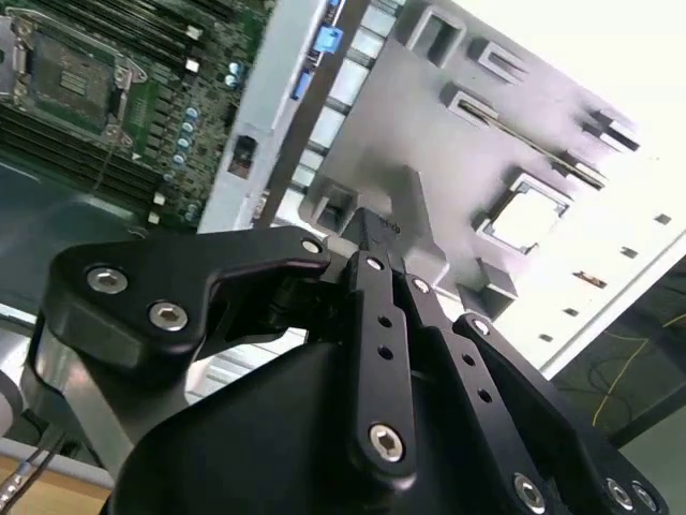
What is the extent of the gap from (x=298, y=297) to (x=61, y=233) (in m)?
0.302

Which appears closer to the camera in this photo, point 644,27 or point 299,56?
point 299,56

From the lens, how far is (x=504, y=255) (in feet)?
1.302

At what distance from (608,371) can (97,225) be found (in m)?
1.769

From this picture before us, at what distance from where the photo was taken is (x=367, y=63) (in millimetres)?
323

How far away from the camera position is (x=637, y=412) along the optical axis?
66.36 inches

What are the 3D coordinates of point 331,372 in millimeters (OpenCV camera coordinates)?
(-2, 24, 85)

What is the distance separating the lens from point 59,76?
0.320 m

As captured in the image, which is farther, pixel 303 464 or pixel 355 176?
pixel 355 176

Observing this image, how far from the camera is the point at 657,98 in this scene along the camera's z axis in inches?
12.75

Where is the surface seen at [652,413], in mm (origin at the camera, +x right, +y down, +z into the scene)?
(1237, 633, 1669)

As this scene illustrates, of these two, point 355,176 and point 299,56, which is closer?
point 299,56

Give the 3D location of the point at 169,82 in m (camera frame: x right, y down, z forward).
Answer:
(-0.131, -0.131, 0.321)

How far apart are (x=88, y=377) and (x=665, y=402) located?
6.936 feet

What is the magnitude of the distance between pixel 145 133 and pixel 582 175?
0.349 meters

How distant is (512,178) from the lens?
0.357m

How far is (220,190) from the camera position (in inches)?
7.87

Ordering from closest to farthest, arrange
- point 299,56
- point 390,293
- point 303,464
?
1. point 303,464
2. point 390,293
3. point 299,56

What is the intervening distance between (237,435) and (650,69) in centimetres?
38.8

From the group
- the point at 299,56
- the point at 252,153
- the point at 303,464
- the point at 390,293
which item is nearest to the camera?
the point at 303,464

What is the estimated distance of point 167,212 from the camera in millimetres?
375

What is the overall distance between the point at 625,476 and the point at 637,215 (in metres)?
0.367

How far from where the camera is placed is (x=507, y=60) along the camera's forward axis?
29.3cm
